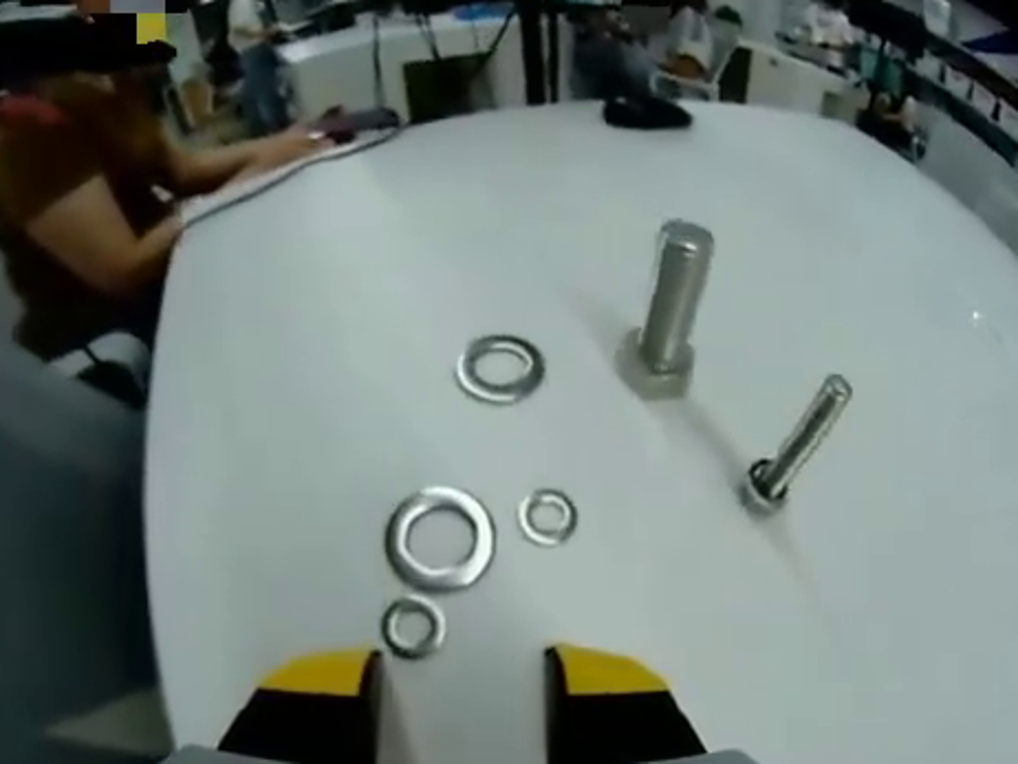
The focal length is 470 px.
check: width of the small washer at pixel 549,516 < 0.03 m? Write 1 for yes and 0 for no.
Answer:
1
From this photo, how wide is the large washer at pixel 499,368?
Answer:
0.04 m.
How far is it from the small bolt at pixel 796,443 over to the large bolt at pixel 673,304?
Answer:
0.06 m.
